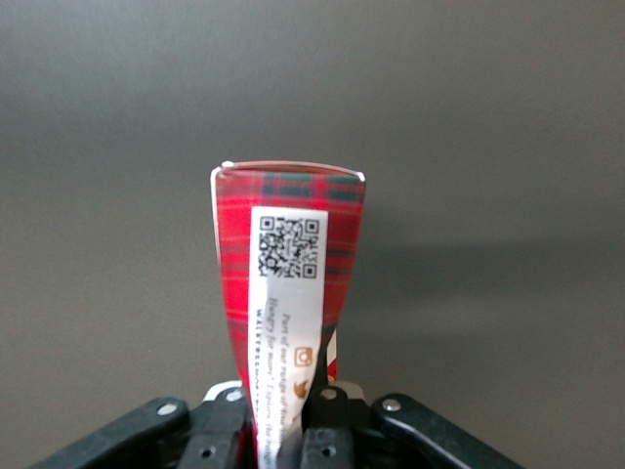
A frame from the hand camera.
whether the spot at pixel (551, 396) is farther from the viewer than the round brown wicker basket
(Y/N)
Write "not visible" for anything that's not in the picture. not visible
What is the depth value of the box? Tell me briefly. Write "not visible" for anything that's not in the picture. About 9.1 centimeters.
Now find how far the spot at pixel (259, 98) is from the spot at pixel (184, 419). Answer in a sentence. I'd say 18.8 centimeters.
